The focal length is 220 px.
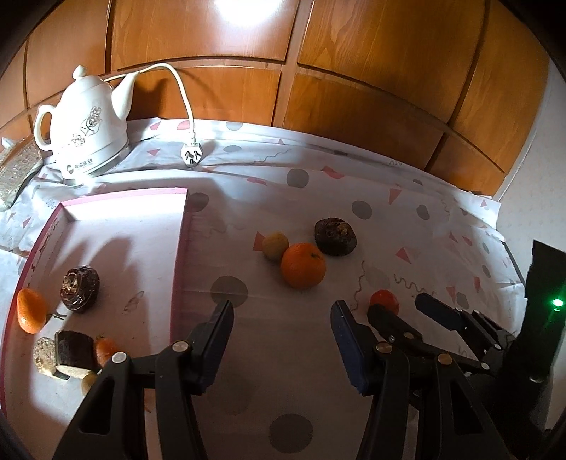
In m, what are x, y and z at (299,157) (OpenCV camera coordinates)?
(0.031, -0.148, 0.341)

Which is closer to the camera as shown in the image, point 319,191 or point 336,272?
point 336,272

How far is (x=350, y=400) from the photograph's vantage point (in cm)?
12.8

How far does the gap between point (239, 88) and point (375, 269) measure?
0.374 m

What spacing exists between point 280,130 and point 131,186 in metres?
0.272

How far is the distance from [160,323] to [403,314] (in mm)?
226

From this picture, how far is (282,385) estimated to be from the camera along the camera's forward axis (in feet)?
0.429

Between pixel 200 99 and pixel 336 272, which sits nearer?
pixel 336 272

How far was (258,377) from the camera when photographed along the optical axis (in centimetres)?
13.1

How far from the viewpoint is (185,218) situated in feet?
0.638

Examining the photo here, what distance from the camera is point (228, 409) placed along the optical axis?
11.1 cm

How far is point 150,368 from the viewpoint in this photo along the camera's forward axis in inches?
2.45

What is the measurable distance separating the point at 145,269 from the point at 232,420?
0.462 feet

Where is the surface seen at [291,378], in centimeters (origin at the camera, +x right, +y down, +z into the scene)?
(0.7, 9.5, 13.5)

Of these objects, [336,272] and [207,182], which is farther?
[207,182]

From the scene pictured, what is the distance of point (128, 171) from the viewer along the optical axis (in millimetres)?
254

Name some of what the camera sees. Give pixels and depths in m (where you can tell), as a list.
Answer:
- dark wrinkled fruit [335,236]: 0.216 m
- small red-orange fruit [385,300]
- wooden panelled wall [354,88]: 0.315 m
- pink-rimmed tray [184,226]
- white kettle [88,124]
- small yellow fruit [275,246]: 0.194 m

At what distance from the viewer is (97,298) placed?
0.134 meters
